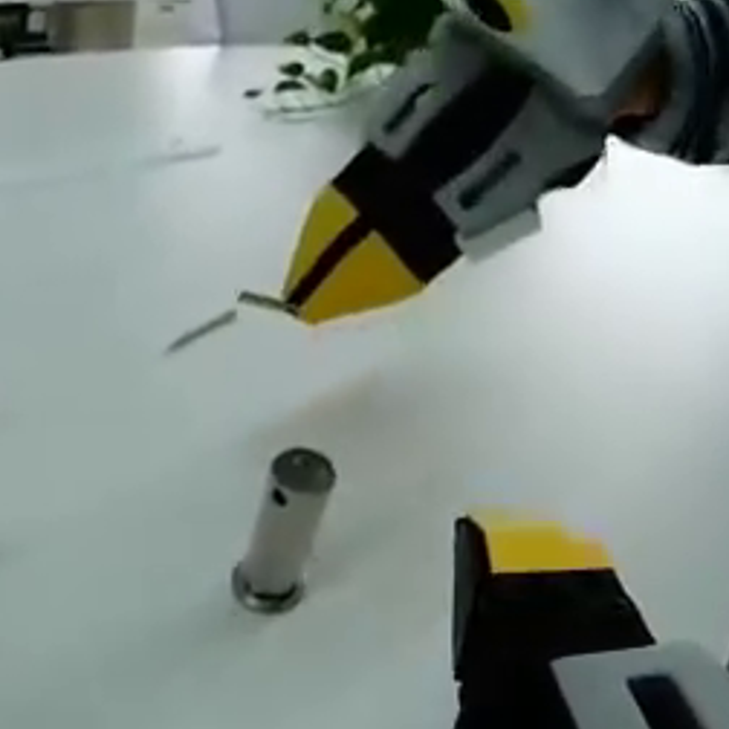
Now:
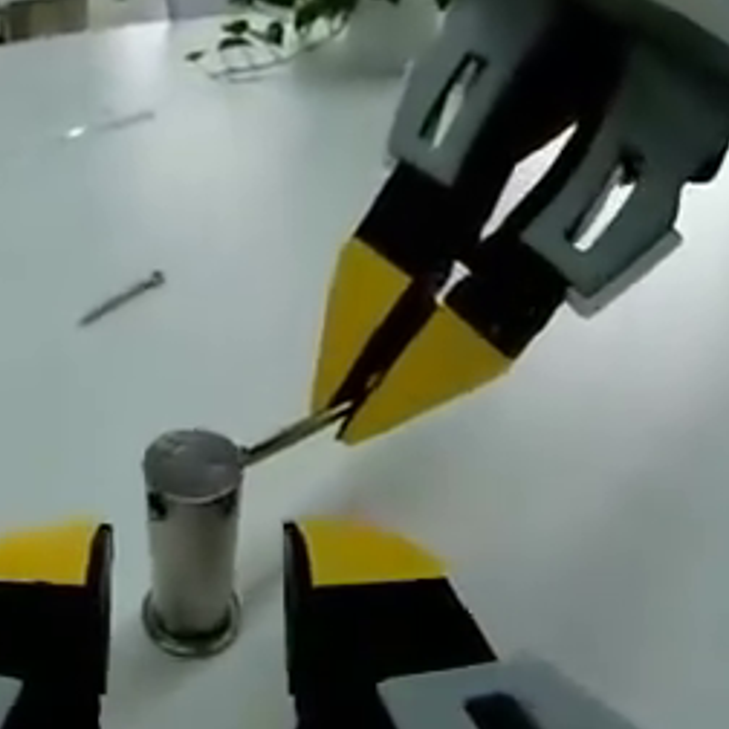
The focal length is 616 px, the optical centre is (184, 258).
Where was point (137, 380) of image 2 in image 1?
[221, 400]
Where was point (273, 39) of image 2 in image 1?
[326, 85]
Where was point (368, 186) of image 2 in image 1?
hidden
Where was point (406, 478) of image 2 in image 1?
[430, 495]
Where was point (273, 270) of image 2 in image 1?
hidden
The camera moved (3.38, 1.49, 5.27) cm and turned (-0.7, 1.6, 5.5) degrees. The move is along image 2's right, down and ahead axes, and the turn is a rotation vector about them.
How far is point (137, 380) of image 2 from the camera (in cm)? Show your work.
Same point in image 1: (221, 400)
Lens distortion: small
Without the rotation = (221, 400) rotated by (0.7, -1.6, -5.5) degrees = (217, 389)
Disparity in x = 217 - 137 = 80 px
Pixels from centre = 217 - 184 = 33 px
Depth = (focal length · move right - pixels from centre · move ahead) / disparity = (616 · 3.38 - 33 · 5.27) / 80 = (2082.08 - 173.91) / 80 = 1908.17 / 80 = 23.9 cm
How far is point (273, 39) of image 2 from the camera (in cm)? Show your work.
Same point in image 1: (326, 85)
Lens distortion: too large to triangulate
Estimated depth ≈ 69.4 cm
